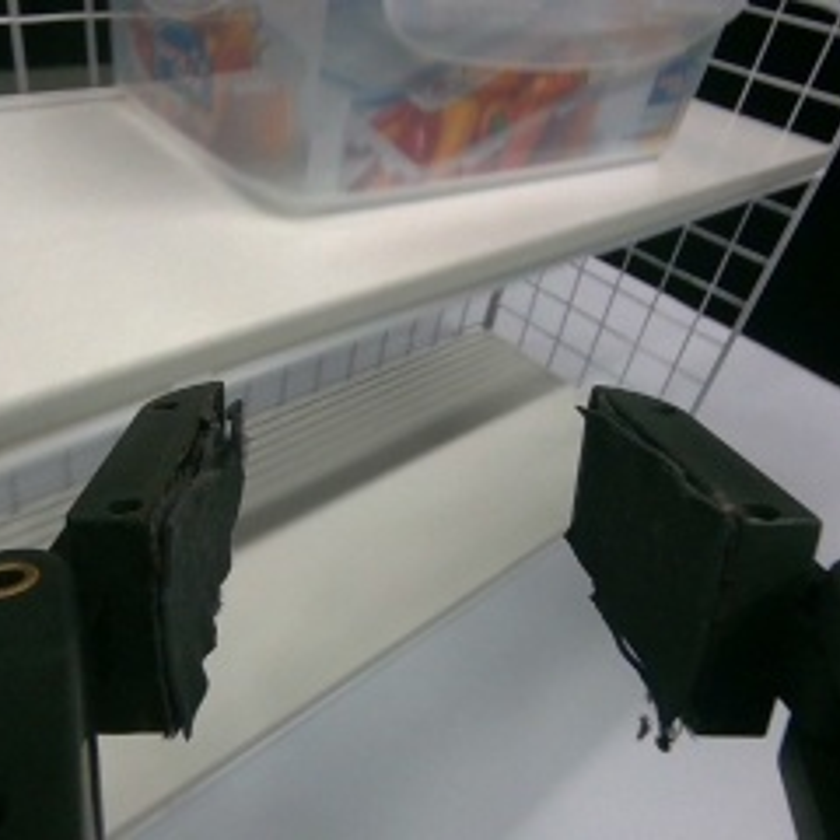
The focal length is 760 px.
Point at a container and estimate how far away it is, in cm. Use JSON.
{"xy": [418, 89], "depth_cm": 19.8}
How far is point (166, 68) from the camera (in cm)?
23.1
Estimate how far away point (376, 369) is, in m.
0.47
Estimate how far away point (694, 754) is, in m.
0.32
